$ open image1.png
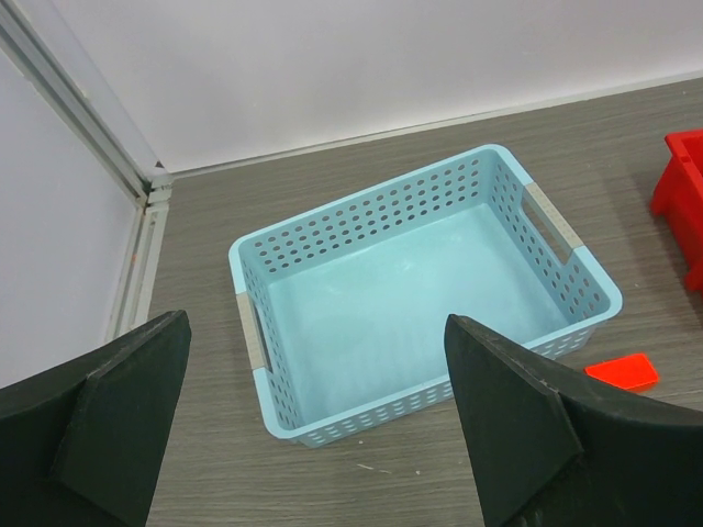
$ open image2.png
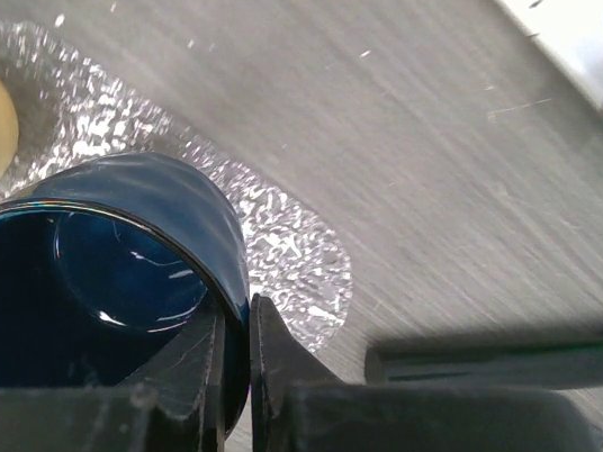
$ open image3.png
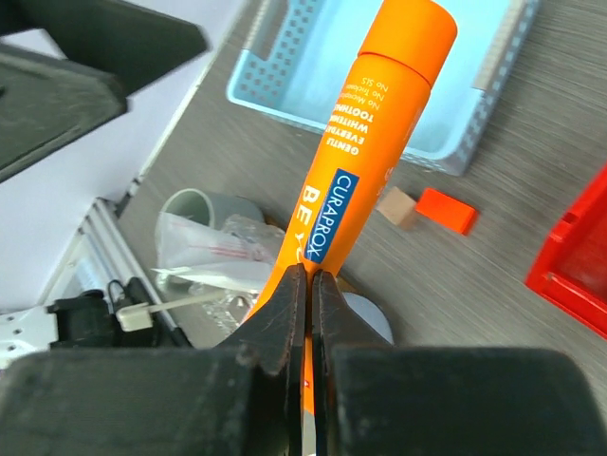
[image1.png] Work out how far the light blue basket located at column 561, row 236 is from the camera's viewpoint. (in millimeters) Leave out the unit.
416

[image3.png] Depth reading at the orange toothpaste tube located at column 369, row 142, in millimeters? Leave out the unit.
131

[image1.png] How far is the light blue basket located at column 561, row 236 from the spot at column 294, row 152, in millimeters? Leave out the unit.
380

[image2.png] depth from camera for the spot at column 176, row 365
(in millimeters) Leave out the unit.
83

